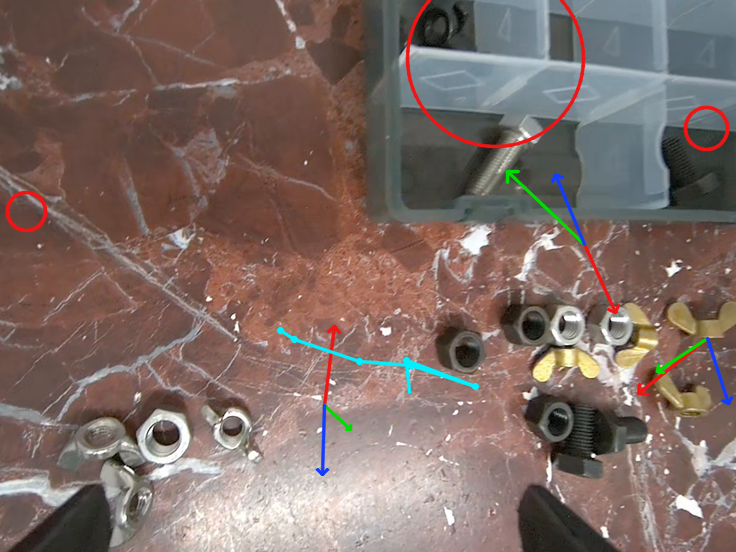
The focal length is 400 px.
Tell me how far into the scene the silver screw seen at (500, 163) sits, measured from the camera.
About 247 mm from the camera.

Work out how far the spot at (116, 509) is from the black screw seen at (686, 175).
Somewhere around 383 mm.

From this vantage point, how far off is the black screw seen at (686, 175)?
Its depth is about 292 mm.

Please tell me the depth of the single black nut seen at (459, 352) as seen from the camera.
The single black nut seen at (459, 352) sits about 255 mm away.

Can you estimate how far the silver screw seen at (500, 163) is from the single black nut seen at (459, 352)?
About 107 mm.

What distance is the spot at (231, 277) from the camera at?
Roughly 210 mm.

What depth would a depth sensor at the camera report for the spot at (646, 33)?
Roughly 237 mm.

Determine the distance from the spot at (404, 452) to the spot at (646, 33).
Roughly 253 mm in a straight line.

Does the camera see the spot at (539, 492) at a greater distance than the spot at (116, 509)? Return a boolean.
false

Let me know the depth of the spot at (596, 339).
285 mm, roughly.

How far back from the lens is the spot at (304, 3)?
Roughly 225 mm from the viewpoint.

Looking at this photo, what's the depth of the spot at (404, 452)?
Around 243 mm.

